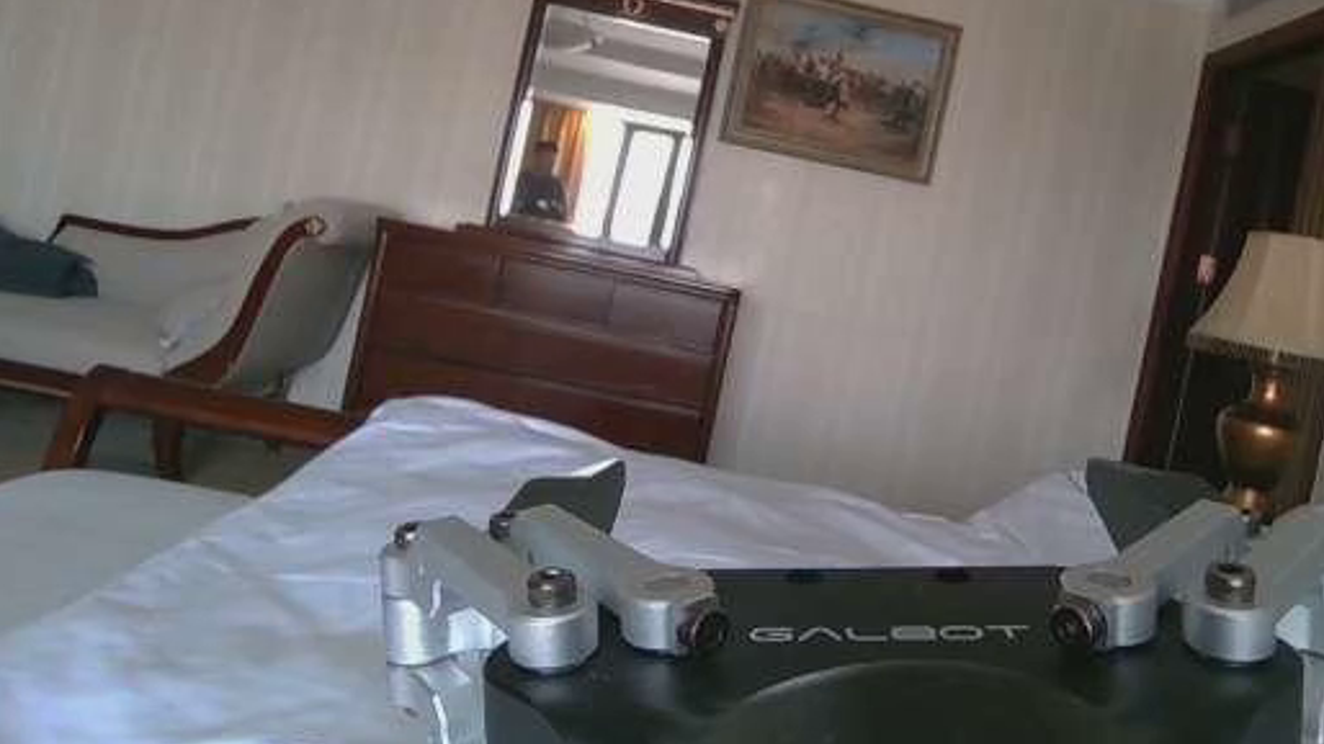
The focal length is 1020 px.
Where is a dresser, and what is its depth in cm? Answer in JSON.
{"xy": [596, 343], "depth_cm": 312.2}
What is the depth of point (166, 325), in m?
2.891
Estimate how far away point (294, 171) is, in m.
3.476
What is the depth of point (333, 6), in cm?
349.0
